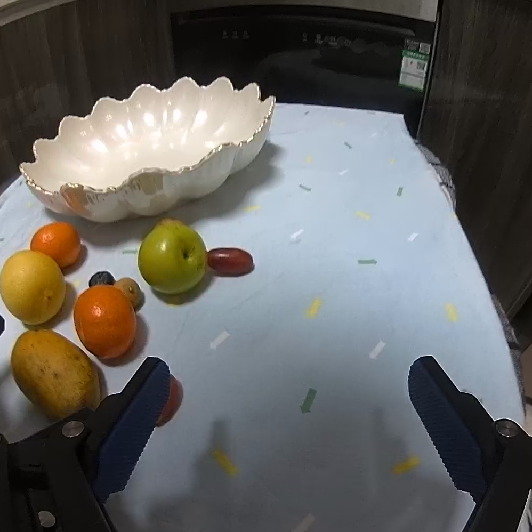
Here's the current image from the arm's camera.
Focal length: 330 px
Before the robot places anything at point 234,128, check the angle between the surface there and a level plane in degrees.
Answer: 46°
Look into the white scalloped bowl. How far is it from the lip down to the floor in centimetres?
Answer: 6.1 centimeters
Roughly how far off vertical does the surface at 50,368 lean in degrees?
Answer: 77°
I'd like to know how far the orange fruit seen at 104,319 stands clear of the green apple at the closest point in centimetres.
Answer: 2.3 centimeters
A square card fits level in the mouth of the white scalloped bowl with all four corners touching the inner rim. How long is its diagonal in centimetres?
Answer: 26.8 centimeters
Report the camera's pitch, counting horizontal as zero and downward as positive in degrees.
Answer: 45°
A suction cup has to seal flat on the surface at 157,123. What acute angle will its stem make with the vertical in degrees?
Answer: 45°
